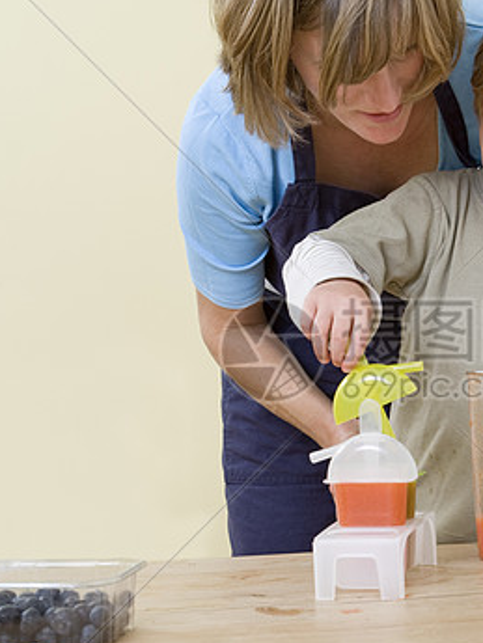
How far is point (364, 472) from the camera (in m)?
1.049
